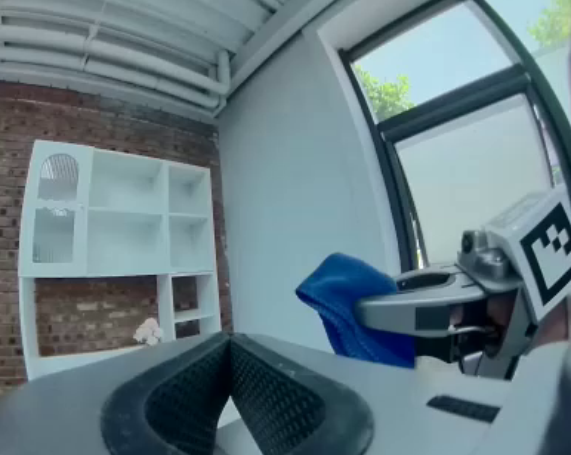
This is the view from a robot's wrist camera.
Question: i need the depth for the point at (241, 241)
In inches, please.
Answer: Its depth is about 62.3 in.

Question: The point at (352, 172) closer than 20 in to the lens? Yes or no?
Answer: no

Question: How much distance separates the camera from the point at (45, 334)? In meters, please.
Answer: About 0.647 m.

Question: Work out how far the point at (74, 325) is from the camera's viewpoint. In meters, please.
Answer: Close to 0.783 m.

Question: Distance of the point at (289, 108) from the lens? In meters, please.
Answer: About 1.370 m from the camera.

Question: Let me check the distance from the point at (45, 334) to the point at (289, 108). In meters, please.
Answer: That's roughly 1.965 m.

